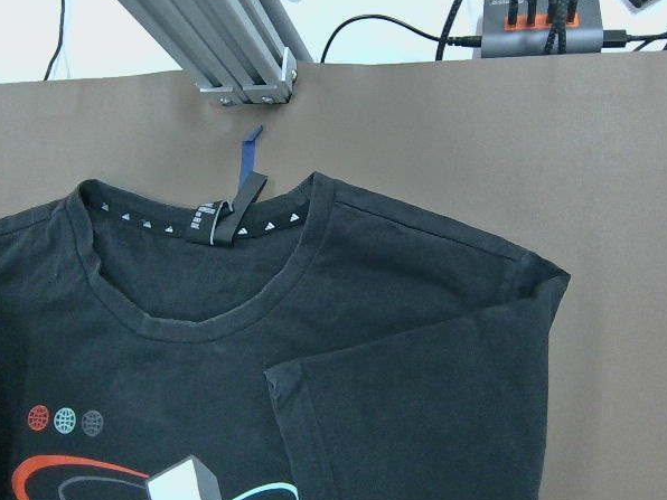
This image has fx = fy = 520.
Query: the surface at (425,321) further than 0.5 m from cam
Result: No
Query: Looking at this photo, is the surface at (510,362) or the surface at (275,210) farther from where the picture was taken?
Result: The surface at (275,210)
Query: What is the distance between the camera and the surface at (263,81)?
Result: 0.362 m
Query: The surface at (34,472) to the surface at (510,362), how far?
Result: 0.338 m
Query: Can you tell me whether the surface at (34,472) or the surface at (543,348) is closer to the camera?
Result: The surface at (543,348)
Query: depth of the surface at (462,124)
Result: 0.351 m
